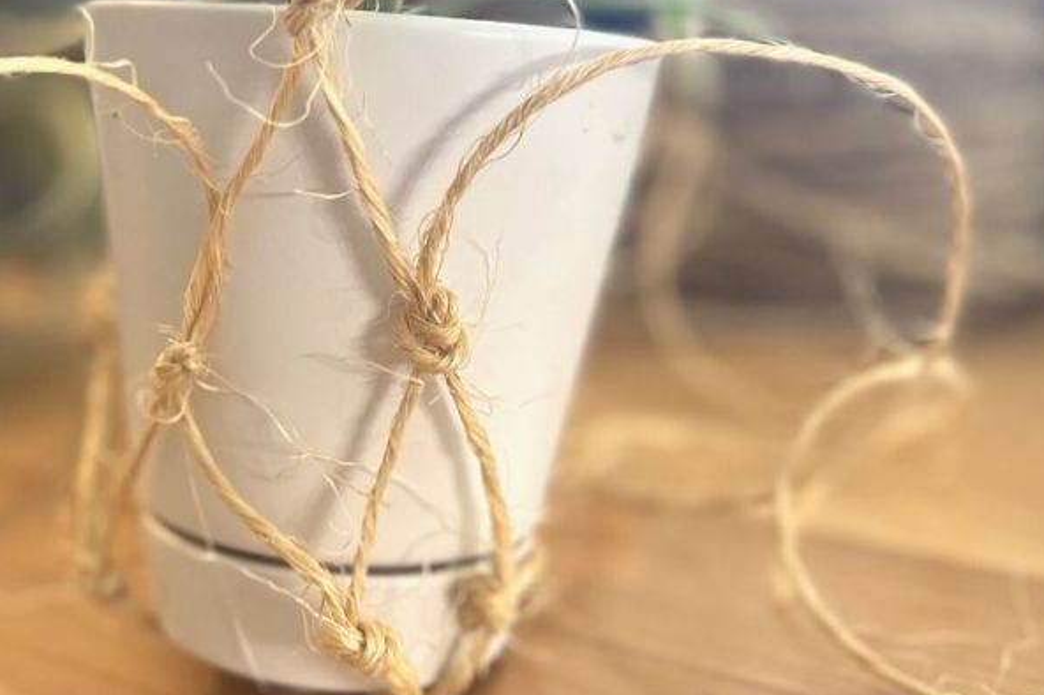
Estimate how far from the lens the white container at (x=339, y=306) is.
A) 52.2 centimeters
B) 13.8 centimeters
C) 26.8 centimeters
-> C
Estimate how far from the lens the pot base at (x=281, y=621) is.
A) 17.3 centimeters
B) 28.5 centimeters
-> B
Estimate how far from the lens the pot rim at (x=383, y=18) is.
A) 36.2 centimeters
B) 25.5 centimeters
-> B
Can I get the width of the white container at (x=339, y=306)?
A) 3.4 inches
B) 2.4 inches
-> A
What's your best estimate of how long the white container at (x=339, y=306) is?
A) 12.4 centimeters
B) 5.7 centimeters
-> A
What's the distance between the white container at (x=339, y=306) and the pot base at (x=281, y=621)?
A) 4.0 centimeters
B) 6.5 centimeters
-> B
